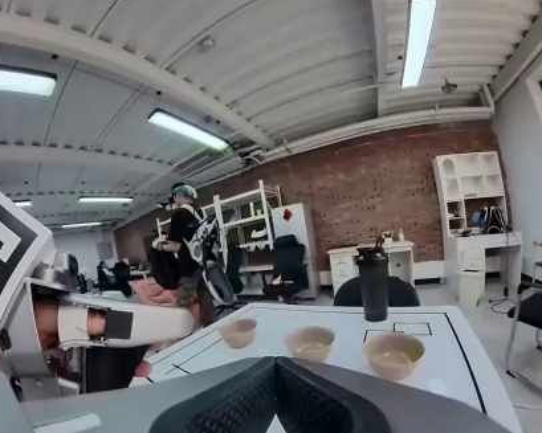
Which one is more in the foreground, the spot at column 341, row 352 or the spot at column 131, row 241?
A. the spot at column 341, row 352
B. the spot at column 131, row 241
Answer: A. the spot at column 341, row 352
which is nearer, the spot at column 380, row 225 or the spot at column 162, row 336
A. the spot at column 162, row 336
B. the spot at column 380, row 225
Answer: A. the spot at column 162, row 336
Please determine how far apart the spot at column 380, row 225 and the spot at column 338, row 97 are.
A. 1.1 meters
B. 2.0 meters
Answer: B. 2.0 meters
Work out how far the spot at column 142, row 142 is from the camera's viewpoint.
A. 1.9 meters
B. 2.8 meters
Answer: B. 2.8 meters
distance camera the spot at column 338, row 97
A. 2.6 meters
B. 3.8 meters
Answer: A. 2.6 meters
